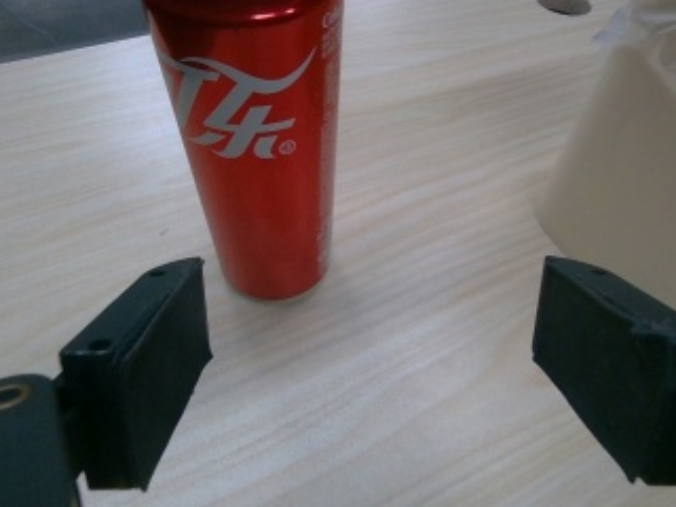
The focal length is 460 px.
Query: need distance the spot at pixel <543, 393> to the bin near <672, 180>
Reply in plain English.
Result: Estimated: 0.102 m.
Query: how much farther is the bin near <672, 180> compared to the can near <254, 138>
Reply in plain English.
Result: 0.038 m behind.
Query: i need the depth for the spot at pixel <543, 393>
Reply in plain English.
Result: It's roughly 0.203 m from the lens.
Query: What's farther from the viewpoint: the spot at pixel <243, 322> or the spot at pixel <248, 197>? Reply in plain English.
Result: The spot at pixel <243, 322>, it's more distant.
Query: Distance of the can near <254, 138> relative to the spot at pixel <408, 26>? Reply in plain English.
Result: Estimated: 0.305 m.
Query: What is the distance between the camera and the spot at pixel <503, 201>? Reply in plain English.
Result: Approximately 0.270 m.
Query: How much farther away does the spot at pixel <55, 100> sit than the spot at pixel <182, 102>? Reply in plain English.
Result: 0.172 m more distance.
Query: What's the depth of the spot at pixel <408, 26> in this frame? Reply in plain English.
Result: Close to 0.387 m.
